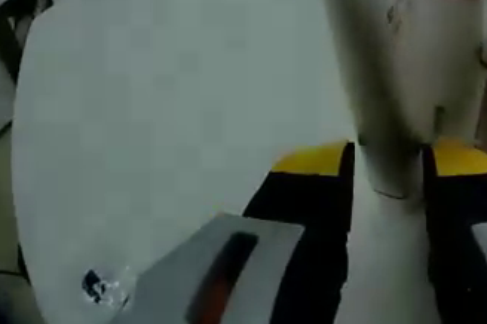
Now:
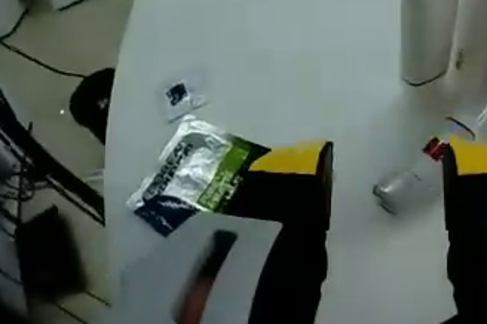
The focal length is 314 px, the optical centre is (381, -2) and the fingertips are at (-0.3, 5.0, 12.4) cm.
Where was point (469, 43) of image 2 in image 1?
[452, 93]
